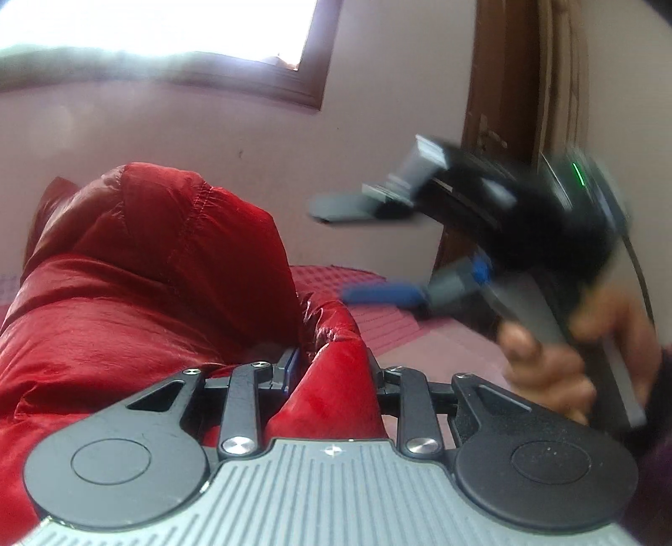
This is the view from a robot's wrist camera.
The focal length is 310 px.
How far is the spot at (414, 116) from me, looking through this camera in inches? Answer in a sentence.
The depth of the spot at (414, 116) is 27.2 inches.
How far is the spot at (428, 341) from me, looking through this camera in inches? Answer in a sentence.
The depth of the spot at (428, 341) is 17.0 inches.
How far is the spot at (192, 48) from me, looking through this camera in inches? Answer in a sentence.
The depth of the spot at (192, 48) is 16.1 inches.
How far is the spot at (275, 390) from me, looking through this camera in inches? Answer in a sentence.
The depth of the spot at (275, 390) is 3.6 inches.
